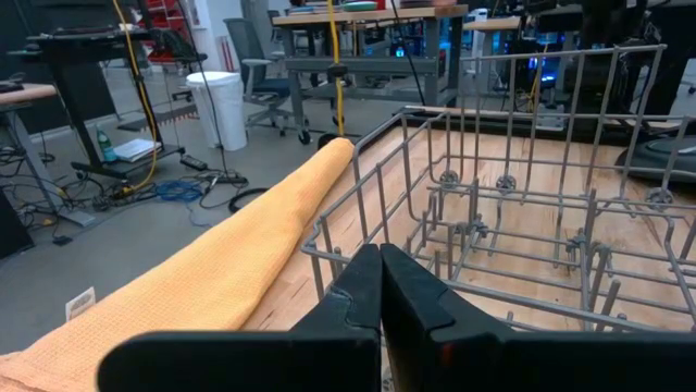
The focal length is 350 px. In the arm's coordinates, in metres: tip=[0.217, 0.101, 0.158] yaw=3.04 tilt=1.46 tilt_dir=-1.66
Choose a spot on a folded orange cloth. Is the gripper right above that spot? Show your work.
Folded orange cloth: at (207, 271)
Spot straight below the gripper: below the picture
Gap right in the picture ≈ -0.153 m
Gap up in the picture ≈ 0.168 m
Picture right, in the arm's axes = (cos(yaw), sin(yaw)) = (cos(3.04), sin(3.04)) = (-0.995, 0.101)
Picture up, in the arm's axes = (-sin(yaw), cos(yaw)) = (-0.101, -0.995)
Move = gap right × picture right + gap up × picture up = -0.153 × (-0.995, 0.101) + 0.168 × (-0.101, -0.995) = (0.135, -0.183) m
New position = tip + move = (0.217, 0.101) + (0.135, -0.183) = (0.352, -0.082) m
Length of the move = √(0.135² + (-0.183)²) = 0.227 m
Lined up (within 0.02 m)? 0.227 ≥ 0.02, so no
